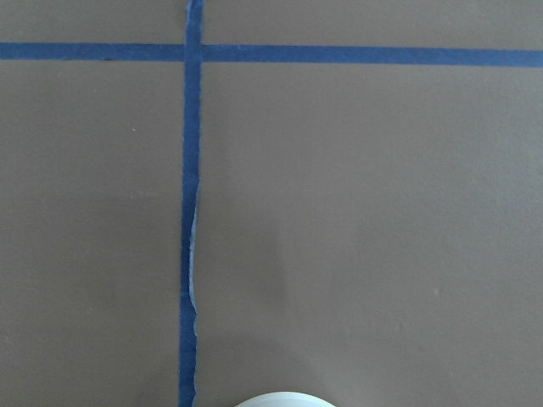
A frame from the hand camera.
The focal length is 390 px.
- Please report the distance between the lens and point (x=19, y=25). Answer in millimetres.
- Along the camera's viewing axis, point (x=19, y=25) is 225 mm out.
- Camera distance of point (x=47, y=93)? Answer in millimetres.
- From where the picture was taken, point (x=47, y=93) is about 224 mm away.
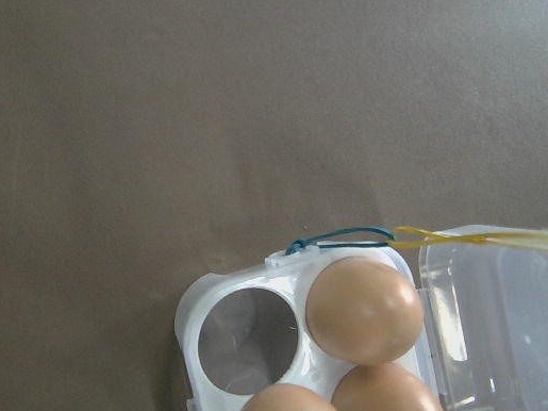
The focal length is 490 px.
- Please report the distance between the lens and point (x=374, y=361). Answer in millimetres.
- Along the camera's viewing axis, point (x=374, y=361) is 199 mm out.
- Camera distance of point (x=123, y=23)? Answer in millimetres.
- From where the picture was taken, point (x=123, y=23) is about 210 mm away.
